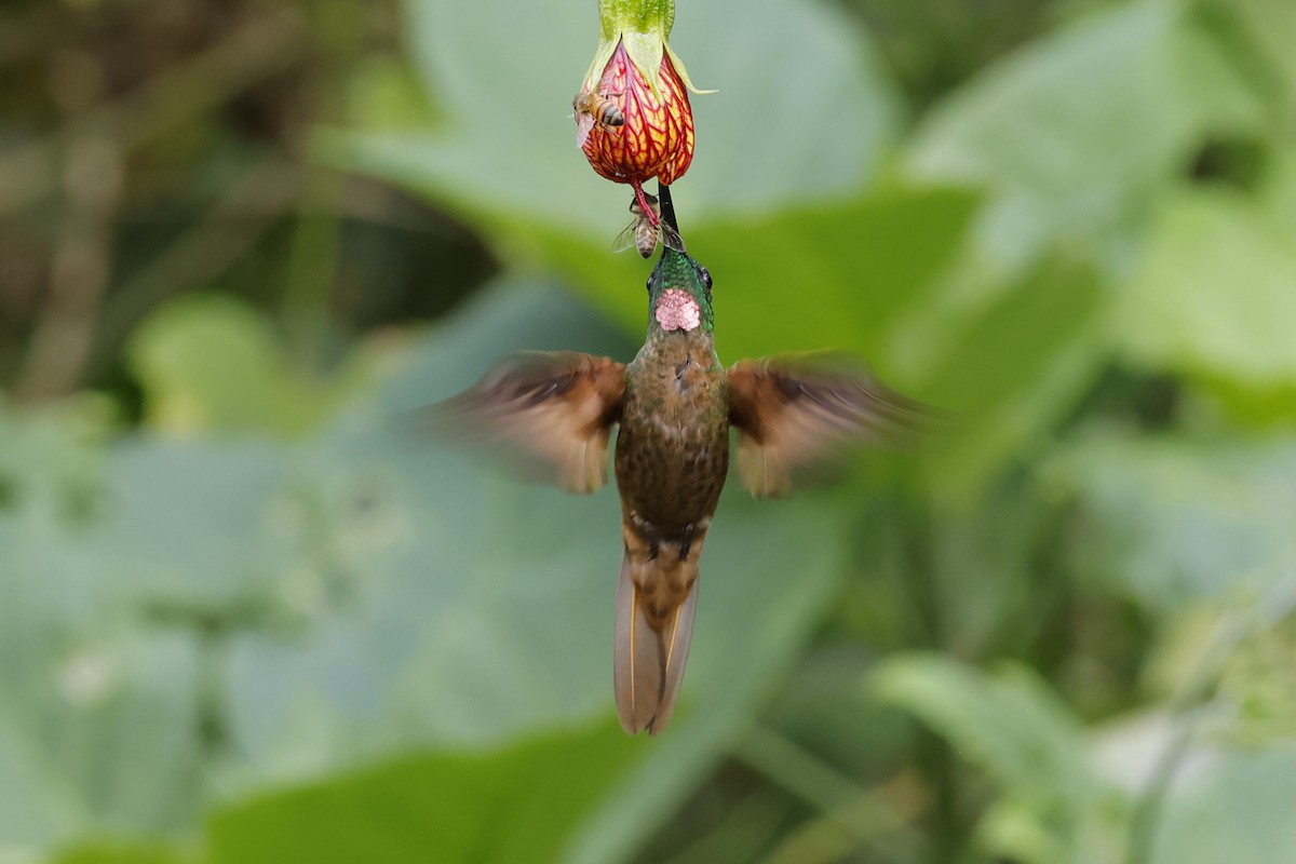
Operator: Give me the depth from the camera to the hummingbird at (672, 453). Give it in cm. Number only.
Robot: 53.0
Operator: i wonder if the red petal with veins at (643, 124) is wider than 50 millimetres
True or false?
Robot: false
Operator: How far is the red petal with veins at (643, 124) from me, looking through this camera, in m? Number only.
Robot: 0.471
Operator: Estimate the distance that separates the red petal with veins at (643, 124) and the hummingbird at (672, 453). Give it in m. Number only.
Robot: 0.090
